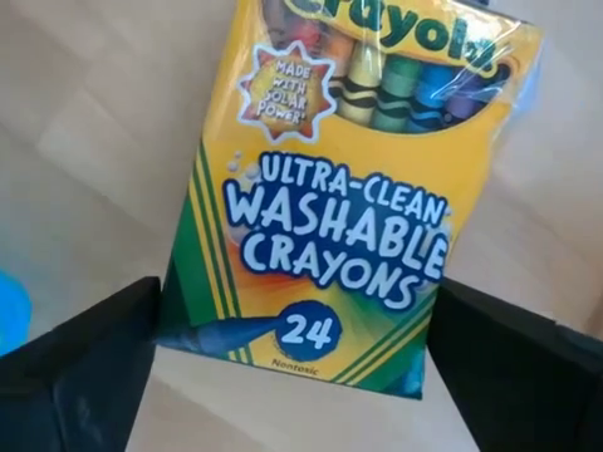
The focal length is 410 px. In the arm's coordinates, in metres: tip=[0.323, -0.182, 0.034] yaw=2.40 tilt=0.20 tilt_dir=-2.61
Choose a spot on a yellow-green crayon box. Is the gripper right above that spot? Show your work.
Yellow-green crayon box: pixel (352, 215)
Where the gripper would land: (288, 294)
Offset right in the image ≈ 0.012 m
Offset up in the image ≈ 0.024 m
Image right, in the arm's axes = (cos(yaw), sin(yaw)) = (cos(2.40), sin(2.40)) = (-0.737, 0.675)
Image up, in the arm's axes = (-sin(yaw), cos(yaw)) = (-0.675, -0.737)
Move = offset right · image right + offset up · image up = 0.012 · (-0.737, 0.675) + 0.024 · (-0.675, -0.737) = (-0.025, -0.010) m
Target = tip + move = (0.323, -0.182) + (-0.025, -0.010) = (0.298, -0.192) m
Distance to move = √((-0.025)² + (-0.010)²) = 0.027 m
Lined up (within 0.02 m)? 0.027 ≥ 0.02, so no
